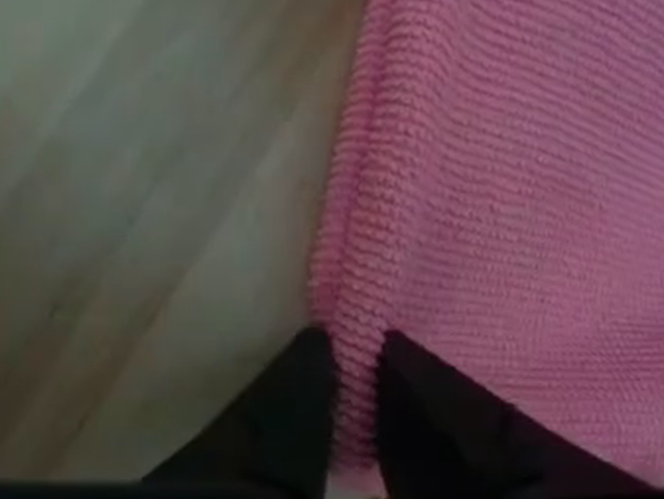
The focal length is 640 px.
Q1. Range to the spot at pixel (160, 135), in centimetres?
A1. I'd say 8.0 cm.

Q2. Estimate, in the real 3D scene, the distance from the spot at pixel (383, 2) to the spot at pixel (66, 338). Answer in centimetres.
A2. The distance is about 6.7 cm.

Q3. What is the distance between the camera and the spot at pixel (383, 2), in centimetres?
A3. It's 9.8 cm away.

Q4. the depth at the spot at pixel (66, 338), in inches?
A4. Looks like 3.0 in.

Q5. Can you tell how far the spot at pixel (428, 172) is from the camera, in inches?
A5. I'd estimate 4.1 in.

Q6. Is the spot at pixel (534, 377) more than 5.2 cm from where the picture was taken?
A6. yes

